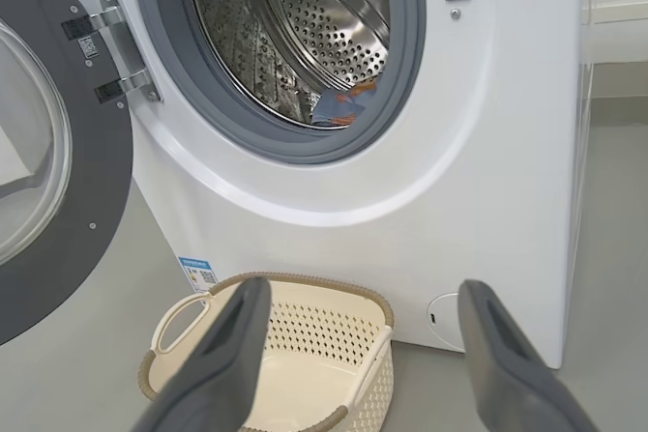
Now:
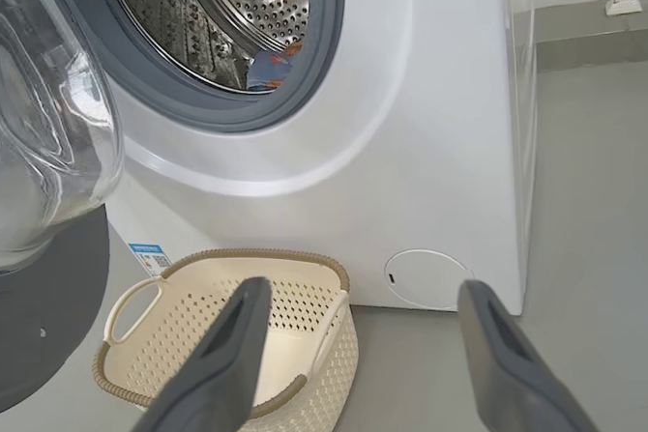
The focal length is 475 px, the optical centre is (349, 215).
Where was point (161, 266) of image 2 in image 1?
[207, 282]
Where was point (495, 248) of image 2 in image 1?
[543, 301]
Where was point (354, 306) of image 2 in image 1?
[394, 342]
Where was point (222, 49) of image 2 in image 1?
[286, 81]
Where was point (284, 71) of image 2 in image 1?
[350, 109]
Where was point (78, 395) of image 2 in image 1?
[113, 399]
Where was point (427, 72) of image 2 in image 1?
[496, 127]
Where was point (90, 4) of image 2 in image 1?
[179, 32]
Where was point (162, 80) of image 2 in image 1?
[234, 107]
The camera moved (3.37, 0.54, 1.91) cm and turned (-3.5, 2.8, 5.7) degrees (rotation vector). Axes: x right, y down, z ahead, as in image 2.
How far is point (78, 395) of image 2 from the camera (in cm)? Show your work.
In image 1: (113, 399)
Lens distortion: small
With the camera's turn undone = (113, 399) rotated by (3.5, -2.8, -5.7) degrees = (108, 394)
Shift in x = 108 - 78 = 30 px
Pixels from centre = 108 - 349 = -241 px
Depth = (focal length * move right - pixels from centre * move ahead) / shift = (475 * 3.37 - (-241) * 1.91) / 30 = (1600.75 - (-460.31)) / 30 = 2061.06 / 30 = 68.7 cm
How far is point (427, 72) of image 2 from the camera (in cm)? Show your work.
In image 1: (496, 127)
Lens distortion: small
With the camera's turn undone = (496, 127) rotated by (3.5, -2.8, -5.7) degrees = (462, 85)
Shift in x = 462 - 427 = 35 px
Pixels from centre = 462 - 349 = 113 px
Depth = (focal length * move right - pixels from centre * move ahead) / shift = (475 * 3.37 - 113 * 1.91) / 35 = (1600.75 - 215.83) / 35 = 1384.92 / 35 = 39.6 cm
